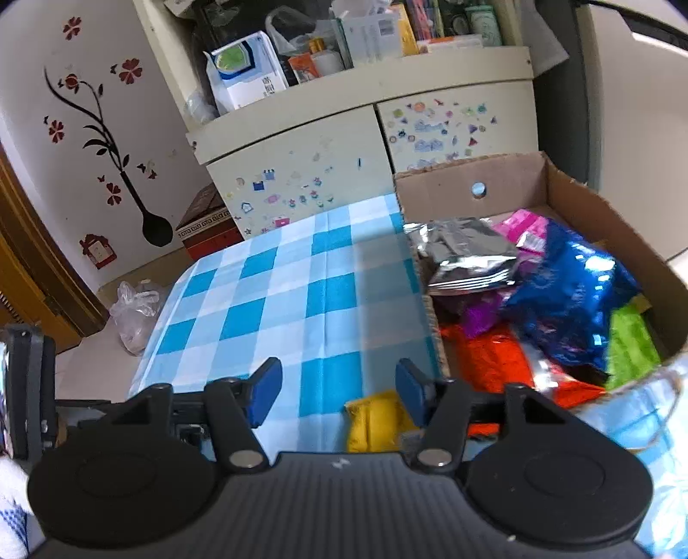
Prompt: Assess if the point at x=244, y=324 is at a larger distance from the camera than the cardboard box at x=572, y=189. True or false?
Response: true

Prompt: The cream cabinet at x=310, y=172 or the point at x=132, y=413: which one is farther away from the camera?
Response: cream cabinet at x=310, y=172

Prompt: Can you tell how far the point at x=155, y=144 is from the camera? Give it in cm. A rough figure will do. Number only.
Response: 80

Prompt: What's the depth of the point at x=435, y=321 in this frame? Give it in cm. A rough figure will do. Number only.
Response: 18

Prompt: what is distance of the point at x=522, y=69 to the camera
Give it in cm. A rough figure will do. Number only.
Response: 34

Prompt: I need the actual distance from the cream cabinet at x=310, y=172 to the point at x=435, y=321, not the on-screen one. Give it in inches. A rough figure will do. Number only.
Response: 13

